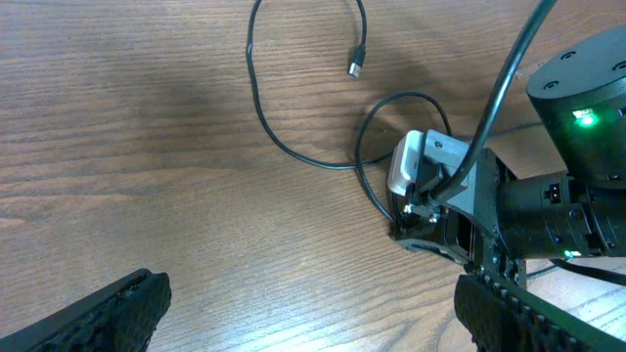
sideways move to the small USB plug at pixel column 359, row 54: 4.9 cm right
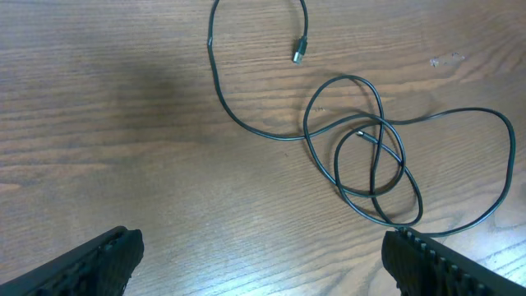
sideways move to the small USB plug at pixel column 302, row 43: 4.9 cm right
